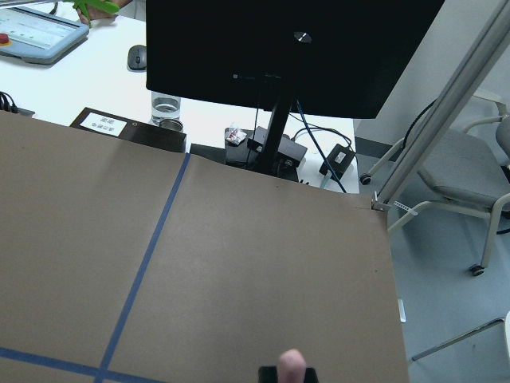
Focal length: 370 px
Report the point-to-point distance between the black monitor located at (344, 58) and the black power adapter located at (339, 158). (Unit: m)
0.281 m

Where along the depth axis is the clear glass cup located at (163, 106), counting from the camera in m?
0.877 m

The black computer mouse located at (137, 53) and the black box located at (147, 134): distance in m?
0.416 m

